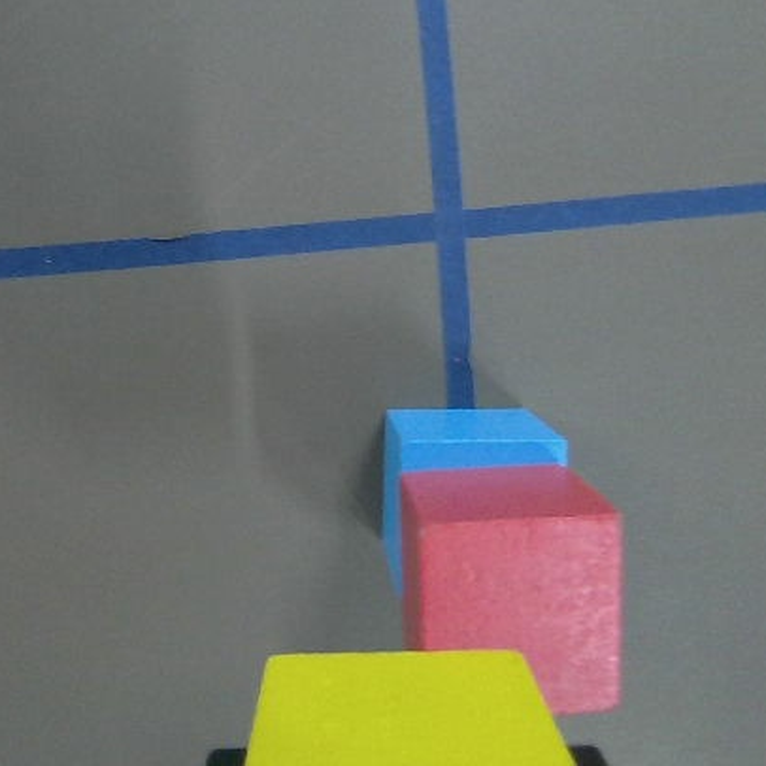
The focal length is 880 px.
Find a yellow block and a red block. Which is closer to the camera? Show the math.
Yellow block: pixel (468, 708), depth ≈ 14.5 cm
Red block: pixel (512, 548), depth ≈ 21.5 cm
Depths: 14.5 < 21.5
Closer: yellow block
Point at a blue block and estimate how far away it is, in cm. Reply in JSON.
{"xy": [451, 436], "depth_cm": 26.7}
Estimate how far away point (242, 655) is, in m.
0.316
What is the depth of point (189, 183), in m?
0.299
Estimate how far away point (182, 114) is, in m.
0.296
